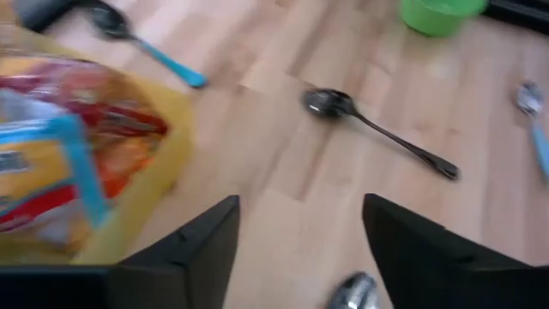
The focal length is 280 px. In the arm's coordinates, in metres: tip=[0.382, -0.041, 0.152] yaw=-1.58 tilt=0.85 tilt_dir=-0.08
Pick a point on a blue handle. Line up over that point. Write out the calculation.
Blue handle: at (193, 77)
Spot straight below the gripper: (273, 264)
Offset right in the image ~ -0.104 m
Offset up in the image ~ 0.218 m
Image right, in the arm's axes = (cos(yaw), sin(yaw)) = (cos(-1.58), sin(-1.58)) = (-0.009, -1.000)
Image up, in the arm's axes = (-sin(yaw), cos(yaw)) = (1.000, -0.009)
Move = offset right * image right + offset up * image up = -0.104 * (-0.009, -1.000) + 0.218 * (1.000, -0.009) = (0.219, 0.102) m
Goal = tip + move = (0.382, -0.041) + (0.219, 0.102) = (0.601, 0.061) m
Length of the move = sqrt(0.219**2 + 0.102**2) = 0.242 m
Lined up before the move (within 0.02 m)? 0.242 >= 0.02, so no
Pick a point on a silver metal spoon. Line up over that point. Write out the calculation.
Silver metal spoon: at (528, 93)
Spot straight below the gripper: (273, 264)
Offset right in the image ~ 0.342 m
Offset up in the image ~ 0.217 m
Image right, in the arm's axes = (cos(yaw), sin(yaw)) = (cos(-1.58), sin(-1.58)) = (-0.009, -1.000)
Image up, in the arm's axes = (-sin(yaw), cos(yaw)) = (1.000, -0.009)
Move = offset right * image right + offset up * image up = 0.342 * (-0.009, -1.000) + 0.217 * (1.000, -0.009) = (0.214, -0.344) m
Goal = tip + move = (0.382, -0.041) + (0.214, -0.344) = (0.596, -0.385) m
Length of the move = sqrt(0.214**2 + (-0.344)**2) = 0.405 m
Lined up before the move (within 0.02 m)? 0.405 >= 0.02, so no
